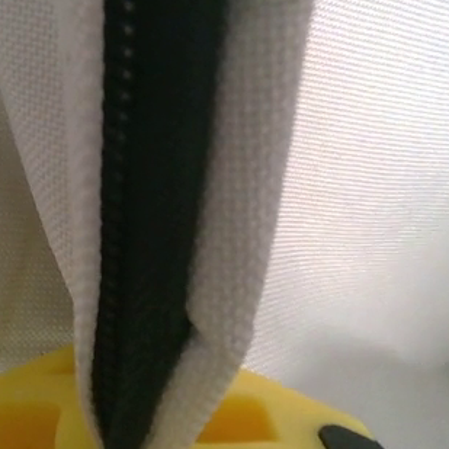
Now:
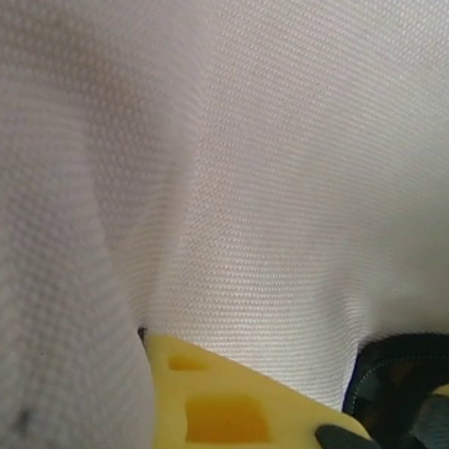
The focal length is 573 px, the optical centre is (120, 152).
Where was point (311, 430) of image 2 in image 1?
on the gripper
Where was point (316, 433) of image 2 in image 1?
on the gripper
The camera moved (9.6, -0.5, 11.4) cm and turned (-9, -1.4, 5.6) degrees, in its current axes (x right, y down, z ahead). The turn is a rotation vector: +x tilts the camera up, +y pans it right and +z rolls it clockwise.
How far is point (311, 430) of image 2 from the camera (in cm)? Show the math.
Same point in image 1: it moves with the camera, so can't triangulate
Estimated depth ≈ 6.2 cm
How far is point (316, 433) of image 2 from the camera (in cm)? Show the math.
Same point in image 1: it moves with the camera, so can't triangulate
Estimated depth ≈ 6.2 cm
